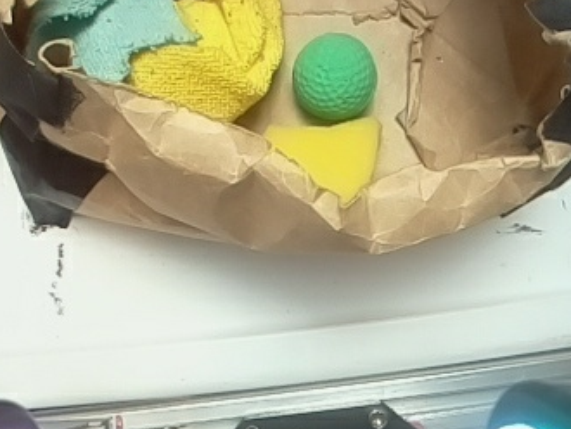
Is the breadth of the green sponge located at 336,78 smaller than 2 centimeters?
No
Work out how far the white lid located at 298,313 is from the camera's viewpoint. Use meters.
Measured from the camera, the white lid located at 298,313 is 0.278 meters away.
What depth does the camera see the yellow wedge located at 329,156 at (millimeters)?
The yellow wedge located at 329,156 sits 260 millimeters from the camera.
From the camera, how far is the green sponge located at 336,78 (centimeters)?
From the lens, the green sponge located at 336,78 is about 26.0 centimeters away.
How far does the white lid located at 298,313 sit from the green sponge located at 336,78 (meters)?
The green sponge located at 336,78 and the white lid located at 298,313 are 0.112 meters apart.
